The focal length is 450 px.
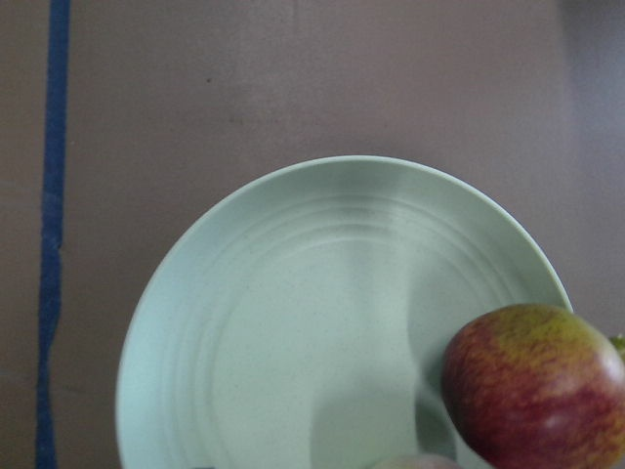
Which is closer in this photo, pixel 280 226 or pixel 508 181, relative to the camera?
pixel 280 226

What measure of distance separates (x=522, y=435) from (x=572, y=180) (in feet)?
0.542

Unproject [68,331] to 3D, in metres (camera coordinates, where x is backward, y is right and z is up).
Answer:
(-0.223, -0.121, -0.049)

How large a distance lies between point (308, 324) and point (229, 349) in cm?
4.2

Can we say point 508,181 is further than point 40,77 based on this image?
Yes

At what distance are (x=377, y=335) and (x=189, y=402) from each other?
10.1 centimetres

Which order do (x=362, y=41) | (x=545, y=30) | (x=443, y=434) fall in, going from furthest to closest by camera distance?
(x=545, y=30), (x=362, y=41), (x=443, y=434)

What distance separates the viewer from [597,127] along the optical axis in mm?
282

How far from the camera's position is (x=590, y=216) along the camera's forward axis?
0.276 m

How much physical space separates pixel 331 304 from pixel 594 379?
0.121 meters

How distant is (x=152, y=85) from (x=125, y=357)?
5.50 inches

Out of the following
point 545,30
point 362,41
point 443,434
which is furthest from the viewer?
point 545,30

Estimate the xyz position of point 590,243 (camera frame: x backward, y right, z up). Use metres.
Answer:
(-0.274, 0.168, -0.007)

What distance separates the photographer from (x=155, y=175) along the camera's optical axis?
0.775ft

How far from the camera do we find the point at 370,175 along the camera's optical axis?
23.1cm

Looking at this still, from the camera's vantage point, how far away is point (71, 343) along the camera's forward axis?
22.3 centimetres

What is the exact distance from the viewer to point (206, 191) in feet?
0.786

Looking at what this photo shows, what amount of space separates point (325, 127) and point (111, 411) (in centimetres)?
18.5

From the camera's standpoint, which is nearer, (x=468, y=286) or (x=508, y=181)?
(x=468, y=286)

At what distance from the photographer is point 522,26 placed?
0.281 m

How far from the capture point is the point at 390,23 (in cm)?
26.6

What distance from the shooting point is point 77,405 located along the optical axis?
22.1 centimetres

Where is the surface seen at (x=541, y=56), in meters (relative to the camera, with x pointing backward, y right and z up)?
(-0.281, 0.142, 0.110)
